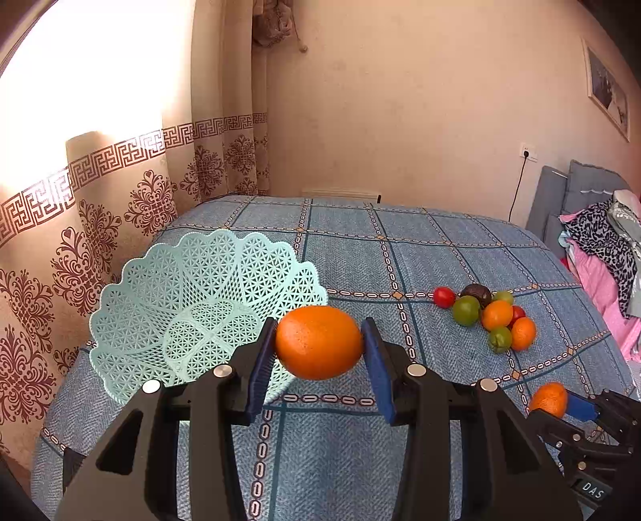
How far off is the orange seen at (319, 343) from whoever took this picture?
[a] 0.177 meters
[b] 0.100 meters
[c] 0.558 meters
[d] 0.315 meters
b
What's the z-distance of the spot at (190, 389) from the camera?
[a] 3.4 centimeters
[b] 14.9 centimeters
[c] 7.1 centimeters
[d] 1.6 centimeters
c
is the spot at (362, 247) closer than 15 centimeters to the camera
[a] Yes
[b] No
b
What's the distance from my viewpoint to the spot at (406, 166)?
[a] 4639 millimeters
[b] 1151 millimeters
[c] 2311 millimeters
b
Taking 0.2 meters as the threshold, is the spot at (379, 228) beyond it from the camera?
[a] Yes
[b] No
a
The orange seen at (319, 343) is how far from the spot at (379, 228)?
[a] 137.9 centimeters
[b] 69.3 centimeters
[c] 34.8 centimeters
c
